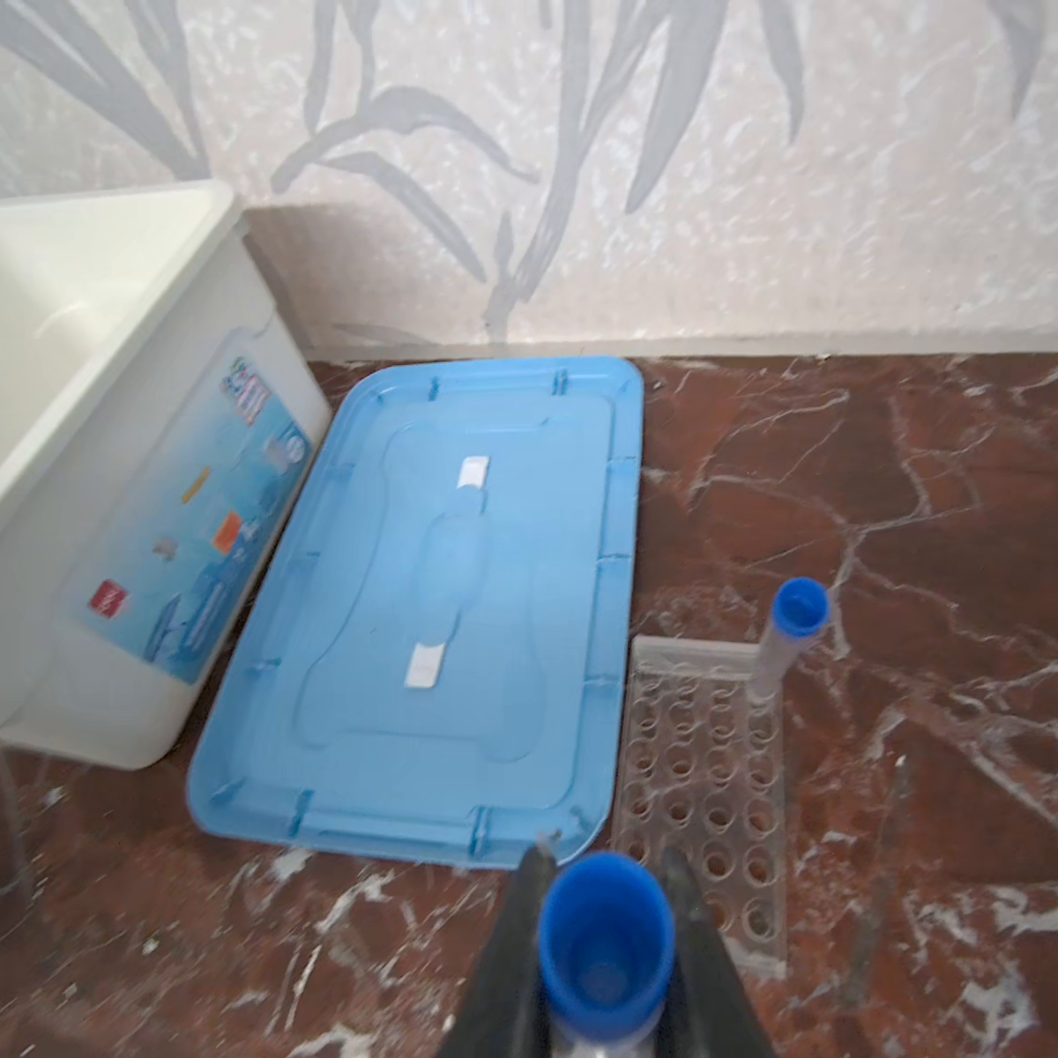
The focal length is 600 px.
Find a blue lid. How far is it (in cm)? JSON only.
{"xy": [420, 707], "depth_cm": 35.1}
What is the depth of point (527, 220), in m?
0.455
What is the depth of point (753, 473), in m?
0.406
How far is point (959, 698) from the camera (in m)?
0.311
